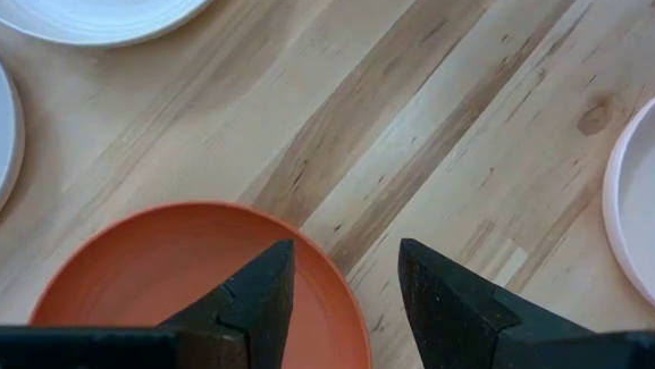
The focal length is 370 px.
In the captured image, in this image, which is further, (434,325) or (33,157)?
(33,157)

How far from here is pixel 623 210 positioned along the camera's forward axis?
0.264 meters

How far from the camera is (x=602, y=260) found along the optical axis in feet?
0.852

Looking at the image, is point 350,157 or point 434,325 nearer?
point 434,325

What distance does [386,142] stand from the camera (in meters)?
0.255

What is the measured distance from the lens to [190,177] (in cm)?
24.2

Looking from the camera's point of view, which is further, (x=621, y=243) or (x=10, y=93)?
(x=621, y=243)

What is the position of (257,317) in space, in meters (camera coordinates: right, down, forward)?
(-0.012, 0.022, 0.061)

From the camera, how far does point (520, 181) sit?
0.260 metres

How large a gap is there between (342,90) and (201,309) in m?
0.214

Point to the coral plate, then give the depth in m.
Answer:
(157, 281), 0.230 m

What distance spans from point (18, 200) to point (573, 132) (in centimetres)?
38.2

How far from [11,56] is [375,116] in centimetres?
24.8

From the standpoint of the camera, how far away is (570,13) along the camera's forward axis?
0.276 metres

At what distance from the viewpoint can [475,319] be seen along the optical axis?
2.58 inches

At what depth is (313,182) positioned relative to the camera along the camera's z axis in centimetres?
24.9

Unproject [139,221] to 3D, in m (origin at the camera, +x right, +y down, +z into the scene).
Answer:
(-0.110, 0.022, 0.210)

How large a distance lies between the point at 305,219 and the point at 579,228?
19.3 centimetres
